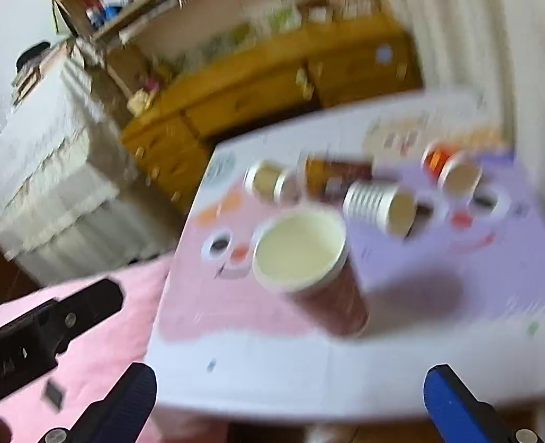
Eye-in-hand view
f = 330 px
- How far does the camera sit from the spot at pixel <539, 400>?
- 268mm.
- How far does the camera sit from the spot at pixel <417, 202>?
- 559mm.
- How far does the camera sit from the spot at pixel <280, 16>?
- 1678mm.
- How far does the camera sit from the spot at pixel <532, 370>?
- 292mm.
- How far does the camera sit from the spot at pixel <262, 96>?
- 1424mm.
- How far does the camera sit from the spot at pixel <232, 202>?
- 749mm.
